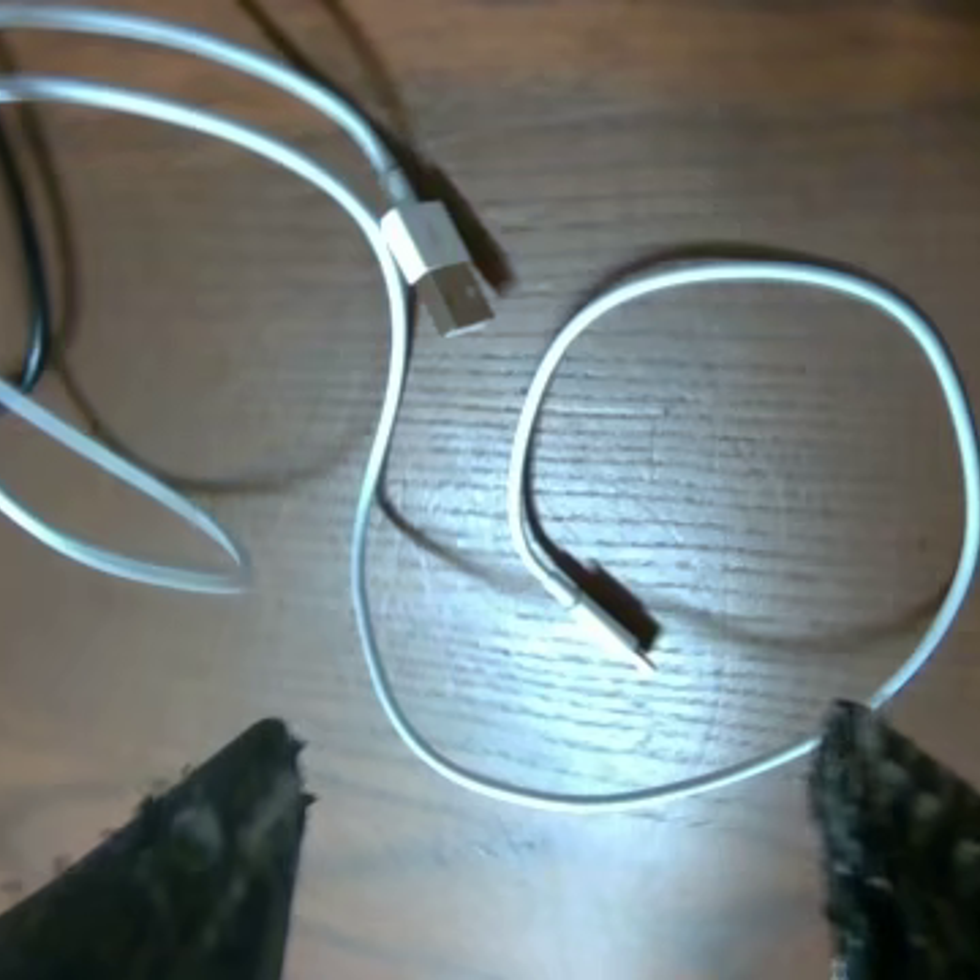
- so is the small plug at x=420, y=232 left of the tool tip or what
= yep
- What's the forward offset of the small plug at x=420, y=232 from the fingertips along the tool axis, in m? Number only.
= 0.104
